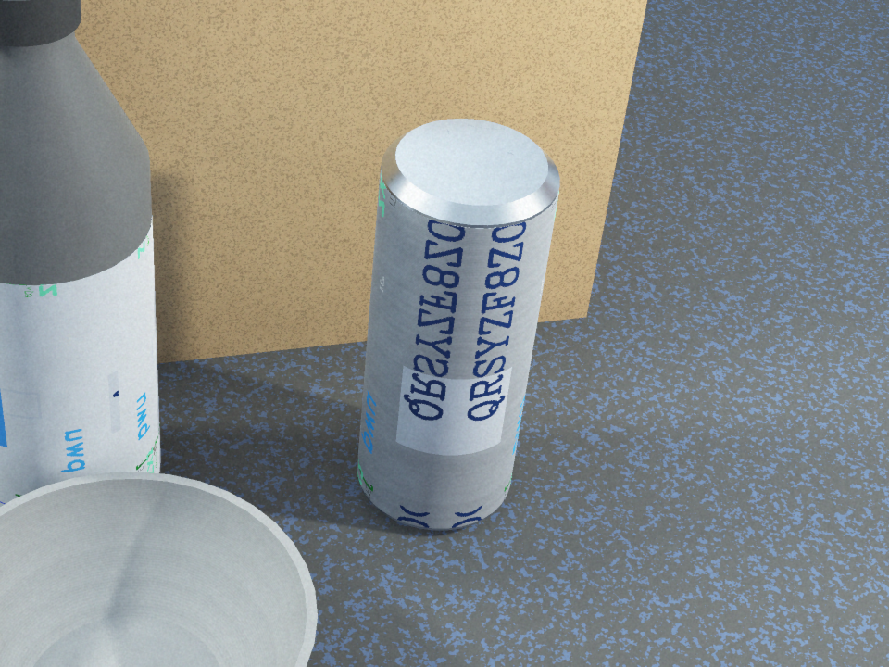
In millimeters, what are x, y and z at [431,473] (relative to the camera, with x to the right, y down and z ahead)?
(-4, 45, 509)

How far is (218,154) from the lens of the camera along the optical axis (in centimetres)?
53.0

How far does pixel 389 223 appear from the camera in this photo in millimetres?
461

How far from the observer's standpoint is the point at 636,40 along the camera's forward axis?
0.546 m

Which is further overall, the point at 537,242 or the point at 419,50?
the point at 419,50

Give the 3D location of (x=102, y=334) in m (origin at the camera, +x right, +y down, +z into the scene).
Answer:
(-0.098, 0.000, 0.452)

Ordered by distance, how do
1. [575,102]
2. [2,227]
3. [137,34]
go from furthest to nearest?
[575,102]
[137,34]
[2,227]

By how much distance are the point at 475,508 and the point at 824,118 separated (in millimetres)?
333

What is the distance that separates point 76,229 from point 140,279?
0.036 meters

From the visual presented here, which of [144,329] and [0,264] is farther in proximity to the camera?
[144,329]

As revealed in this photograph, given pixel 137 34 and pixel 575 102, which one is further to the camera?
pixel 575 102

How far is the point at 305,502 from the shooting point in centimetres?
53.5

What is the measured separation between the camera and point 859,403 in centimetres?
60.1

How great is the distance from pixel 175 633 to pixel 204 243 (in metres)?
0.141

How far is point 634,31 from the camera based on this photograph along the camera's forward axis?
54.3cm

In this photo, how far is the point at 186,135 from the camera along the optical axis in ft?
1.713

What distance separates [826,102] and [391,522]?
14.16 inches

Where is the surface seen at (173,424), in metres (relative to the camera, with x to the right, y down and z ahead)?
(-0.096, 0.032, 0.558)

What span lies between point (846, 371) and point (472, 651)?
0.685ft

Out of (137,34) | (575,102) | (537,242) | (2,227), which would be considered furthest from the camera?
(575,102)

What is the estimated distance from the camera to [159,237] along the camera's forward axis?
546 millimetres

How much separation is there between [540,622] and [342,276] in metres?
0.152

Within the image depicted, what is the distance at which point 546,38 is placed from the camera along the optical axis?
53.5cm
